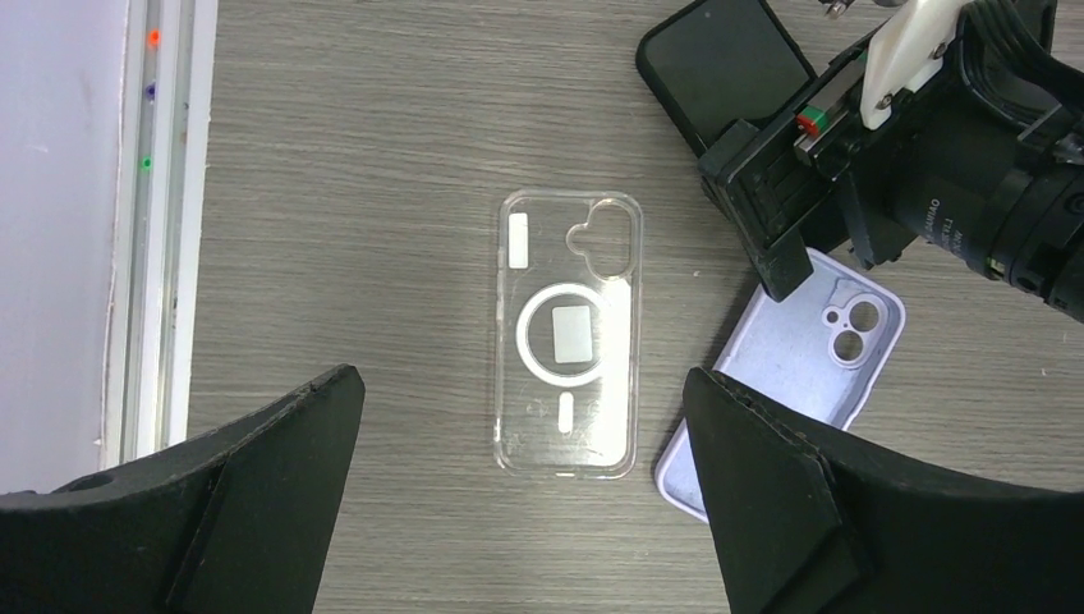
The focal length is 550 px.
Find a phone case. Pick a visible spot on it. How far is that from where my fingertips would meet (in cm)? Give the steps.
Where the fingertips would meet: pixel (530, 376), depth ≈ 14.9 cm
Phone case: pixel (570, 230), depth ≈ 29.9 cm
Forward = object depth - fingertip depth = 29.9 - 14.9 = 15.0 cm
Right of the fingertips ≈ 1.9 cm
Down from the fingertips ≈ -6.0 cm
Distance = √(forward² + right² + down²) = √(15.0² + 1.9² + (-6.0)²) = 16.3 cm
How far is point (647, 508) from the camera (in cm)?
29.9
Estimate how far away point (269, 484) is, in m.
0.094
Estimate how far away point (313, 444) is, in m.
0.113
